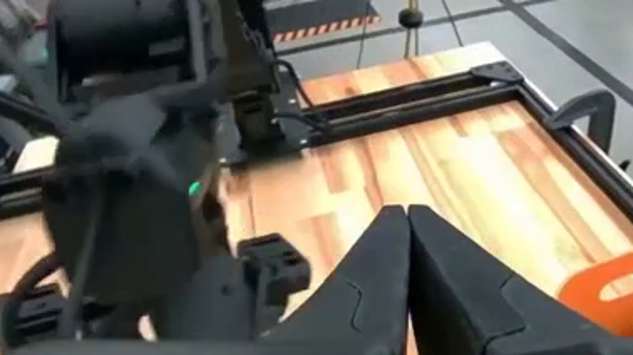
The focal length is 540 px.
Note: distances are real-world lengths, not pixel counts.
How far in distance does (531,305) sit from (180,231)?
18.8 cm

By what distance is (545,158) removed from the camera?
0.648 m

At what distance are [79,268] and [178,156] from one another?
59mm

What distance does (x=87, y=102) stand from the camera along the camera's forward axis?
26.8 cm

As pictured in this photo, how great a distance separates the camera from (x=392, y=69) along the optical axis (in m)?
0.864

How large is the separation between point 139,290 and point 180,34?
0.402 ft

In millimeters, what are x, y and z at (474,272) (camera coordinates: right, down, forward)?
(22, 13, 75)

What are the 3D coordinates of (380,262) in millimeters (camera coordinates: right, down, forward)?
(9, 12, 78)

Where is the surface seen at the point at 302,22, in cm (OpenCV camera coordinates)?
(-7.7, -87.4, 301.2)

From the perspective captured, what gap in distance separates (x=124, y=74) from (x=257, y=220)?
390 mm

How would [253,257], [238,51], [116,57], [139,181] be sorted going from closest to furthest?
[139,181], [116,57], [253,257], [238,51]

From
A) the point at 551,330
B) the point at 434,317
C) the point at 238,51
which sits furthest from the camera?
the point at 238,51

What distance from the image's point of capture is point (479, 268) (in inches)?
2.98

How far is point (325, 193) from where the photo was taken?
2.188ft

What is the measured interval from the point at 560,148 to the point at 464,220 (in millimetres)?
176

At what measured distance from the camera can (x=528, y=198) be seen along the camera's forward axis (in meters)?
0.601

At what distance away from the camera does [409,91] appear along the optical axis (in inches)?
30.74

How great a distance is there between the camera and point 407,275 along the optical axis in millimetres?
75

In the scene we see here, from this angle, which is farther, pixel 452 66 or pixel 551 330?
pixel 452 66

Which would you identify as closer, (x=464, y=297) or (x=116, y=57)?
(x=464, y=297)

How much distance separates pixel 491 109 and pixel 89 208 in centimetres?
62.8

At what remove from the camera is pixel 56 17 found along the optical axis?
0.269 m

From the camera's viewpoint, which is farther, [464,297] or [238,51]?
[238,51]
